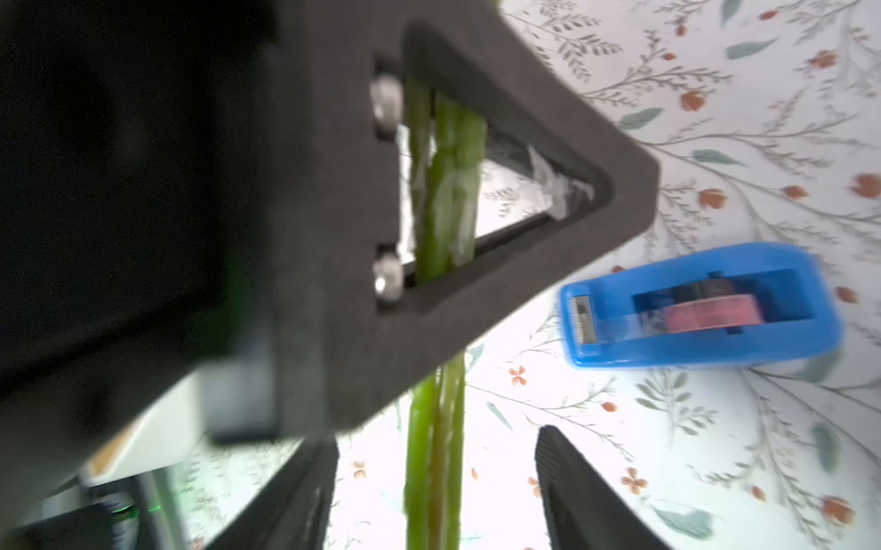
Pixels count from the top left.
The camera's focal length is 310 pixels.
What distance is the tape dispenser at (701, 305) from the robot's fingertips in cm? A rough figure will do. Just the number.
14

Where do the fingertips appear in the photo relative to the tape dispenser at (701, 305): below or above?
below

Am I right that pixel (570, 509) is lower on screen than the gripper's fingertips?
yes

